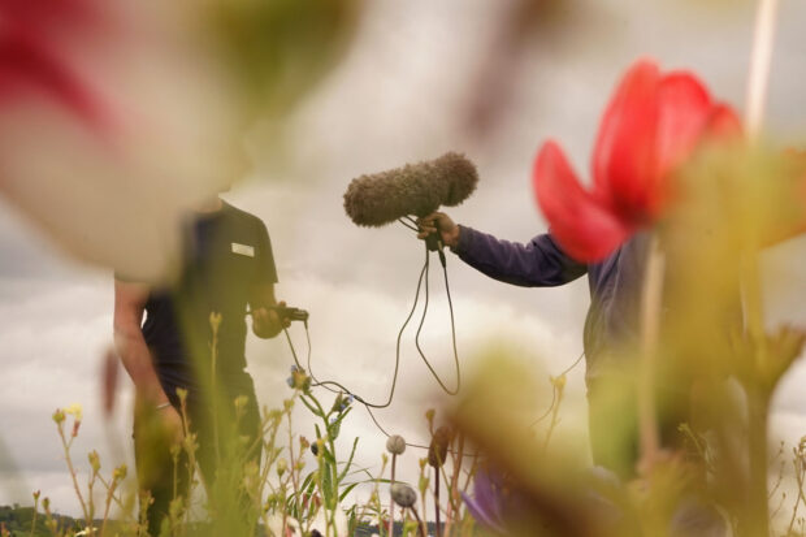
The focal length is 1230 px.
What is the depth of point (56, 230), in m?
3.116
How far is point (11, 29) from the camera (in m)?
2.916
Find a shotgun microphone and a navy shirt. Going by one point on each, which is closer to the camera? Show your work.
Shotgun microphone: pixel (410, 190), depth ≈ 424.8 cm
Navy shirt: pixel (207, 291), depth ≈ 378.7 cm
Compare the depths: 378.7 < 424.8
Closer to the camera: navy shirt
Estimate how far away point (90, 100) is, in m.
3.094
